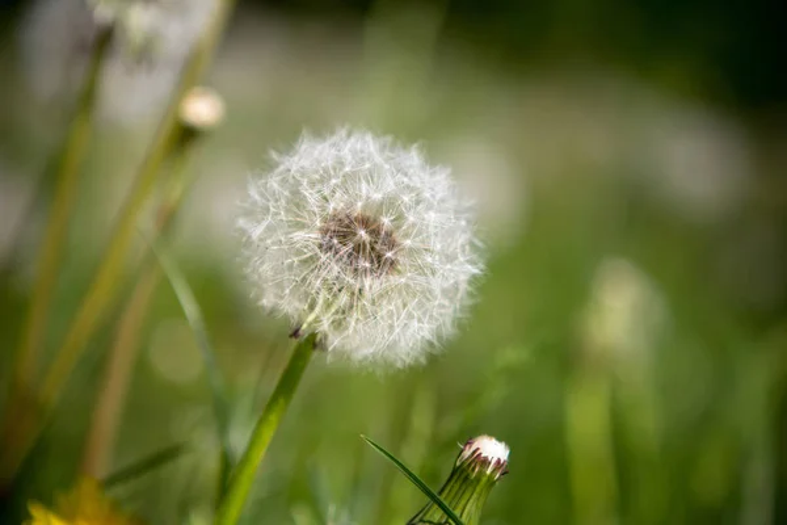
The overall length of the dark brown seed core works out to 1.5 centimetres.
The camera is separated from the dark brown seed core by 24.7 centimetres.
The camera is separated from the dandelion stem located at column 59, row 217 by 33.0 centimetres.
